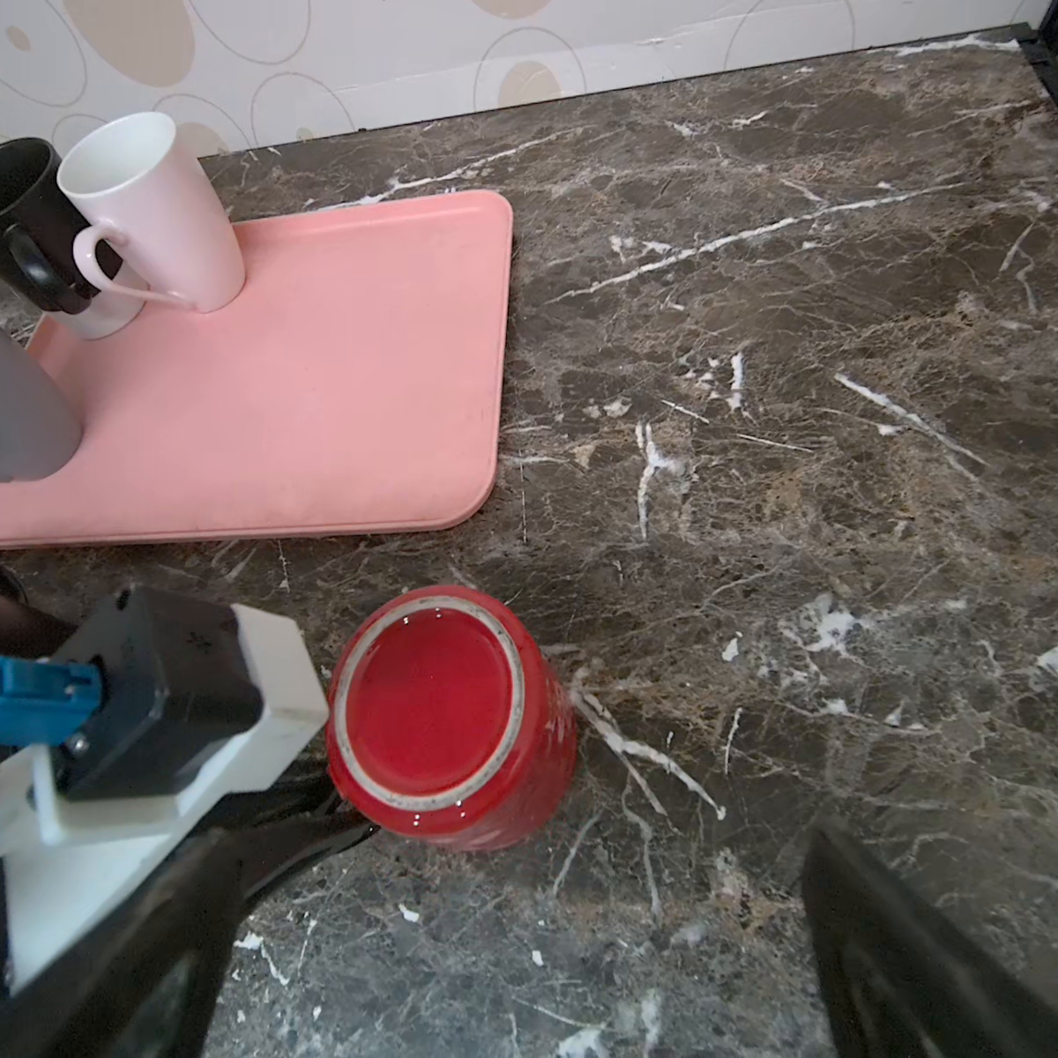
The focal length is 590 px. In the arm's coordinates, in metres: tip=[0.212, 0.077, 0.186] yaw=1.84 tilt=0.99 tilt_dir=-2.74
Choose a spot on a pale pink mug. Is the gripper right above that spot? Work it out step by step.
Pale pink mug: at (147, 200)
Going straight down, the gripper lands at: (599, 875)
Error right in the image: about -0.256 m
Error up in the image: about 0.340 m
Image right, in the arm's axes = (cos(yaw), sin(yaw)) = (cos(1.84), sin(1.84)) = (-0.266, 0.964)
Image up, in the arm's axes = (-sin(yaw), cos(yaw)) = (-0.964, -0.266)
Move = error right * image right + error up * image up = -0.256 * (-0.266, 0.964) + 0.340 * (-0.964, -0.266) = (-0.260, -0.337) m
Target = tip + move = (0.212, 0.077) + (-0.260, -0.337) = (-0.048, -0.260) m
Distance to move = sqrt((-0.260)^2 + (-0.337)^2) = 0.426 m
Lined up (within 0.02 m)? 0.426 >= 0.02, so no
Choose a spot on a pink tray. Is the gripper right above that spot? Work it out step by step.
Pink tray: at (301, 413)
Going straight down, the gripper lands at: (599, 875)
Error right in the image: about -0.183 m
Error up in the image: about 0.248 m
Image right, in the arm's axes = (cos(yaw), sin(yaw)) = (cos(1.84), sin(1.84)) = (-0.266, 0.964)
Image up, in the arm's axes = (-sin(yaw), cos(yaw)) = (-0.964, -0.266)
Move = error right * image right + error up * image up = -0.183 * (-0.266, 0.964) + 0.248 * (-0.964, -0.266) = (-0.190, -0.242) m
Target = tip + move = (0.212, 0.077) + (-0.190, -0.242) = (0.022, -0.165) m
Distance to move = sqrt((-0.190)^2 + (-0.242)^2) = 0.308 m
Lined up (within 0.02 m)? 0.308 >= 0.02, so no
